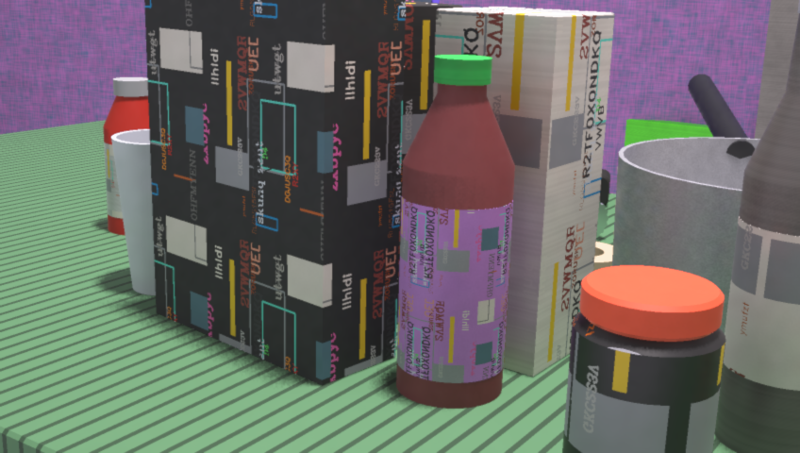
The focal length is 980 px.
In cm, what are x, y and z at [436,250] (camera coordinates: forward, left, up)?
(50.8, -1.9, -1.2)

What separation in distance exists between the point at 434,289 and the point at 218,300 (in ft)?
0.526

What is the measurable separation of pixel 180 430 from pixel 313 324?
0.095 m

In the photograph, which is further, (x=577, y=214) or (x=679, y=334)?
(x=577, y=214)

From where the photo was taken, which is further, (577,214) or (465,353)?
(577,214)

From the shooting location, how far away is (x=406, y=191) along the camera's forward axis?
0.517 meters

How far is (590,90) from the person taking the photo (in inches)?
22.31

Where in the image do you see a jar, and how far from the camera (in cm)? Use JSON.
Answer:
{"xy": [644, 362], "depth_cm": 39.2}

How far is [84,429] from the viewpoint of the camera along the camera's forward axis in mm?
493

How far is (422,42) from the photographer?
610 millimetres

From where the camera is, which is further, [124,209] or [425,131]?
[124,209]

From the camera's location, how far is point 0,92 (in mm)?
3377

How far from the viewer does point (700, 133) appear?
3009 millimetres

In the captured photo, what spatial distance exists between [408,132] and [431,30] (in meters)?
0.065

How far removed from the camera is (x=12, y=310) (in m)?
0.655

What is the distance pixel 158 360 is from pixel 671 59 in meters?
2.744

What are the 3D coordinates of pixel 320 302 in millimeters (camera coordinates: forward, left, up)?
(540, 44, -42)

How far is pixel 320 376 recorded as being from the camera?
1.808 ft
